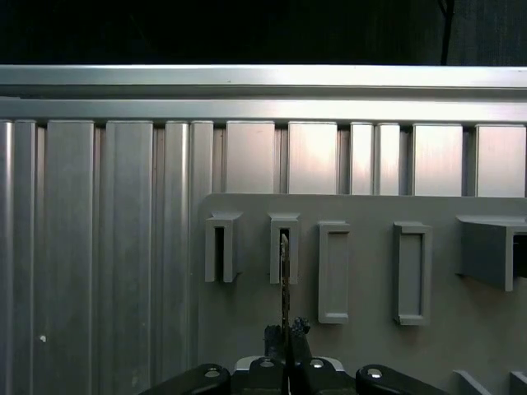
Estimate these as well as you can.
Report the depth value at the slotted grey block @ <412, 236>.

~19.0 cm.

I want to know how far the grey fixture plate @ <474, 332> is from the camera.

~19.9 cm.

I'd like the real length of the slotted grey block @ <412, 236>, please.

~5.9 cm.

